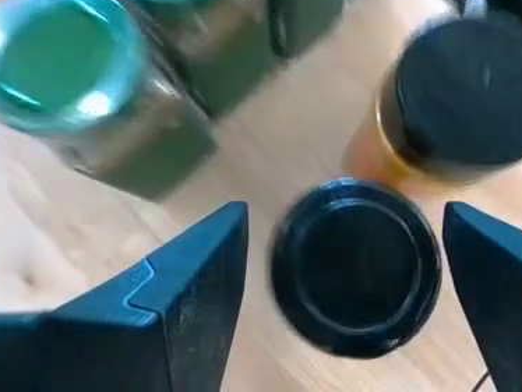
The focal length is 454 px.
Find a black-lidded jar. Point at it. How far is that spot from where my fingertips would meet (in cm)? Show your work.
Where the fingertips would meet: pixel (348, 219), depth ≈ 10.9 cm
Black-lidded jar: pixel (356, 265), depth ≈ 11.2 cm
Forward = object depth − fingertip depth = 11.2 − 10.9 = 0.3 cm
Right of the fingertips ≈ 0.2 cm
Down from the fingertips ≈ 1.2 cm
Distance = √(forward² + right² + down²) = √(0.3² + 0.2² + 1.2²) = 1.3 cm
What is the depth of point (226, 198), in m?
0.218
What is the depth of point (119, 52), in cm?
11.9
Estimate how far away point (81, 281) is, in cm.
24.8
